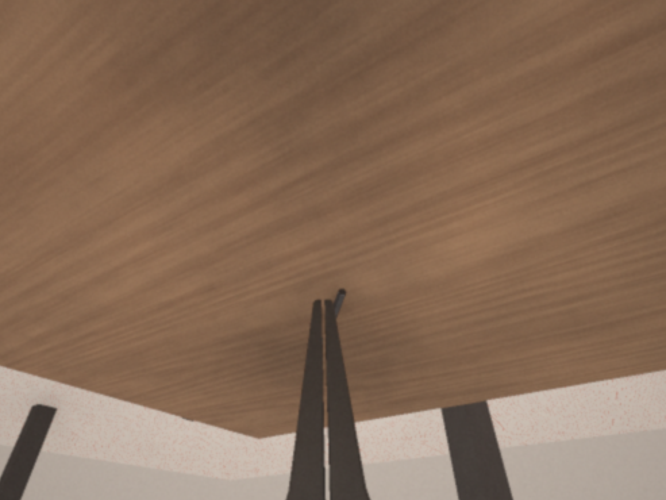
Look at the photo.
From the viewpoint of this photo, point column 235, row 229 is 137 mm away.
A straight line from point column 399, row 215 to point column 6, row 47 would be 114 mm long.
Point column 238, row 316 sits 189 mm from the camera.
Between point column 238, row 316 and point column 296, row 415, the distance is 183 mm.
The z-distance from the camera to point column 237, row 341 is 211 mm.
The distance separating point column 235, row 229 and point column 564, row 215 is roughly 117 mm.
Between point column 6, row 47 and point column 399, row 215, the greater distance from the camera belongs to point column 399, row 215.
